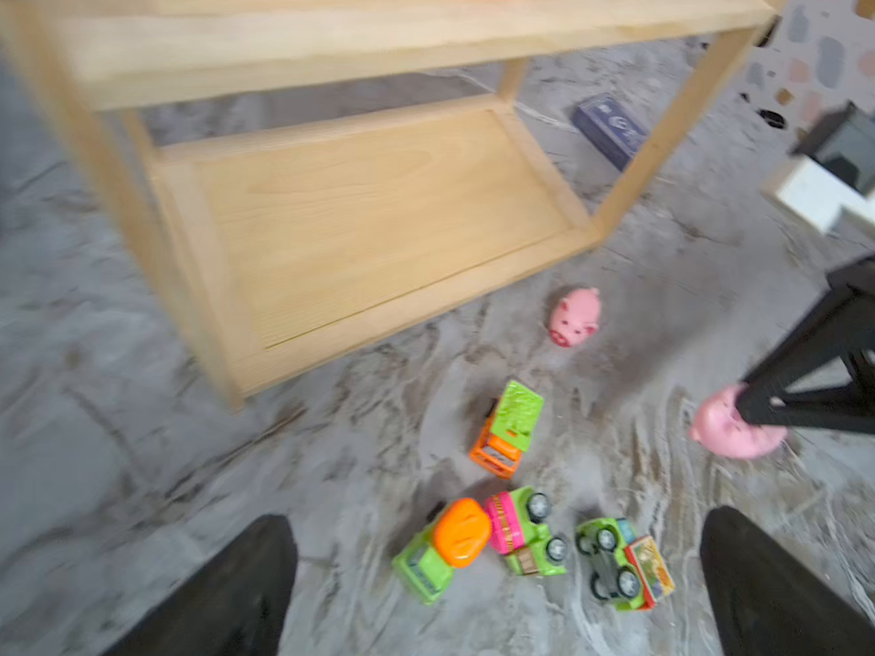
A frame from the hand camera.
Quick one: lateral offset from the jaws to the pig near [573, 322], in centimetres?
Right: 5.7 cm.
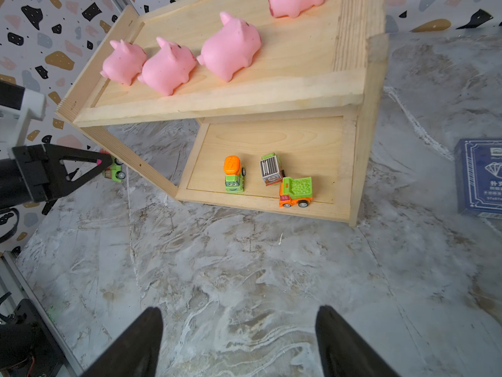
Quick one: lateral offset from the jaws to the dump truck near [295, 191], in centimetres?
Right: 7.1 cm.
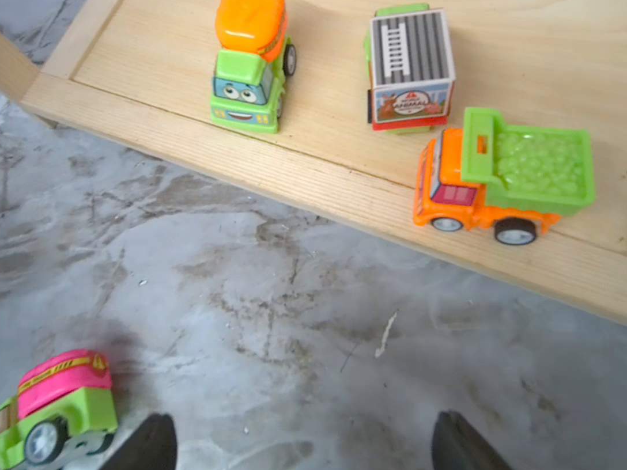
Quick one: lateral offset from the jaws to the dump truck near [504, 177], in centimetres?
Right: 6.0 cm.
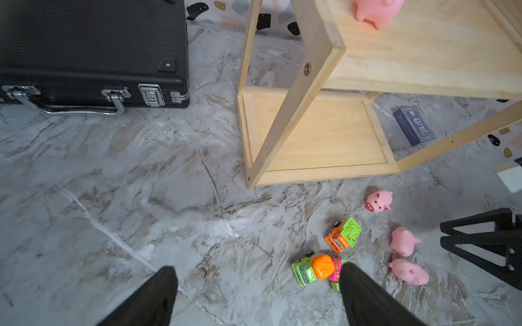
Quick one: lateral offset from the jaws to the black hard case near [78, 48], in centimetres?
Left: 24.1 cm.
